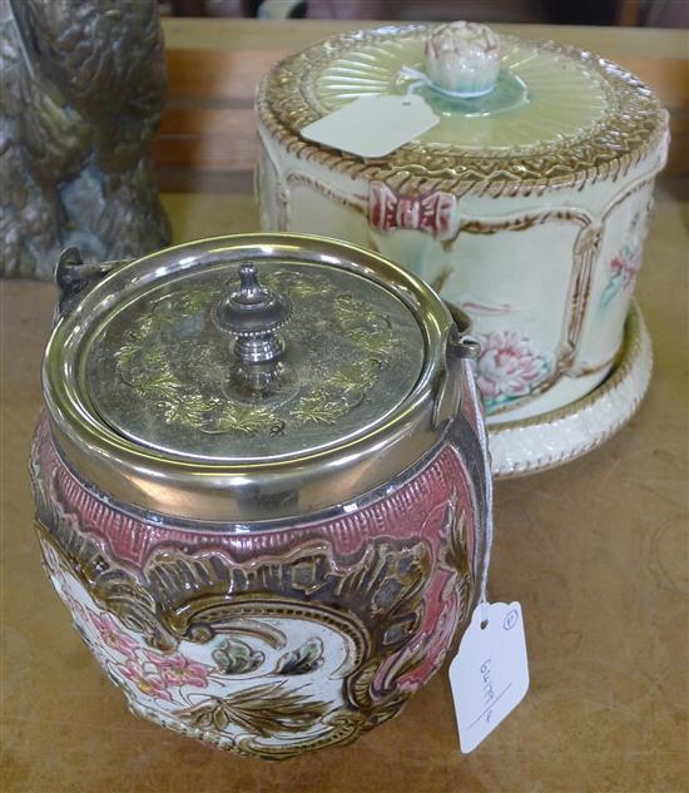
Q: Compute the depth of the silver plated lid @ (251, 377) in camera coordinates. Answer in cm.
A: 44.4 cm
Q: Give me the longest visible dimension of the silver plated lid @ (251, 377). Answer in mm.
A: 123 mm
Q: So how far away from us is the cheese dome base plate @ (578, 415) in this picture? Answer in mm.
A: 624 mm
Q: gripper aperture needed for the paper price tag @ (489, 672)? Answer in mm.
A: 28 mm
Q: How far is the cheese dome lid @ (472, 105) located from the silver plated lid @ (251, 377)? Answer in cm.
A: 19.4 cm
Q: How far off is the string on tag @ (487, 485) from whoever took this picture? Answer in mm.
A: 473 mm
